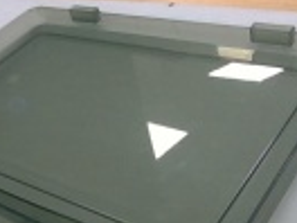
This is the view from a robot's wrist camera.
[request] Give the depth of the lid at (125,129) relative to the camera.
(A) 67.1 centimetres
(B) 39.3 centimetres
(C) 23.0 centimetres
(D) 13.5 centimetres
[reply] C
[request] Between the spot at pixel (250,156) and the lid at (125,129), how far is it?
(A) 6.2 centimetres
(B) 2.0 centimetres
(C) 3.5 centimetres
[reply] A
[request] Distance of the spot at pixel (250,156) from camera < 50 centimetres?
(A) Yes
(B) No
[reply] A
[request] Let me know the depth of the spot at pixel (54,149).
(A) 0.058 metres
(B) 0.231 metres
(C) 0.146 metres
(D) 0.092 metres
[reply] B
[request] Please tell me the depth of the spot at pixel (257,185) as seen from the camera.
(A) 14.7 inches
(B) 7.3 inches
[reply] B
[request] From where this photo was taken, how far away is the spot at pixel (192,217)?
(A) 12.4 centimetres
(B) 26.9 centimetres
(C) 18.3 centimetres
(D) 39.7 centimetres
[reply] C
